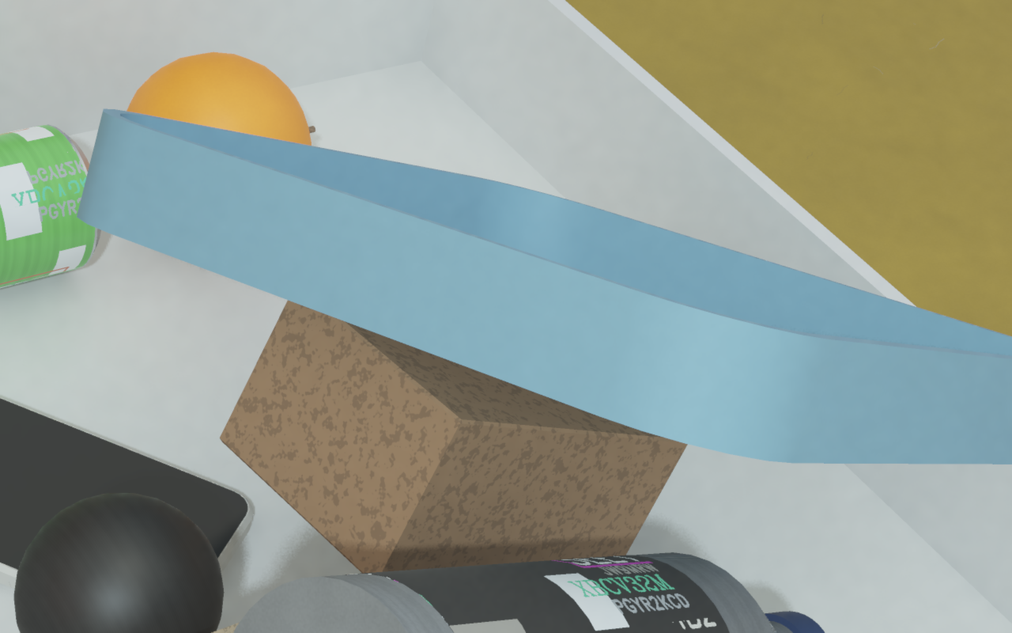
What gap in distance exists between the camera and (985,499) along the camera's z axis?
782 mm

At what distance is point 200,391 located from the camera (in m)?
0.787

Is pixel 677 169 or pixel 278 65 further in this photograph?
pixel 278 65

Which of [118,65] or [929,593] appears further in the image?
[118,65]

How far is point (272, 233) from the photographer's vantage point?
591mm

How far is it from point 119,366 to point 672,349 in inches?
12.47

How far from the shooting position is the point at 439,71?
977 mm

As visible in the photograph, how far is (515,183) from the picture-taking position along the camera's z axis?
0.929 meters

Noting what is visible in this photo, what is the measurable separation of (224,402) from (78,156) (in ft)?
0.332

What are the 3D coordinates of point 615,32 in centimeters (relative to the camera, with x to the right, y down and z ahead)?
(5.1, -13.3, 104.9)

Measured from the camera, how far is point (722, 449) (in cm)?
52.7

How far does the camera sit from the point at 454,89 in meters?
0.972

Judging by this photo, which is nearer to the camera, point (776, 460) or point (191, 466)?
point (776, 460)

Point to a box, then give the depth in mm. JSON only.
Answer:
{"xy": [436, 454], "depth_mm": 595}

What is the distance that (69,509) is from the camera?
610mm

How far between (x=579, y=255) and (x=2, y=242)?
20.6 cm

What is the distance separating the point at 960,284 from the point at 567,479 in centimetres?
35.9

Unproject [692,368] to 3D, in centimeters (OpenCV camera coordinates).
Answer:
(4.3, 1.2, 52.3)
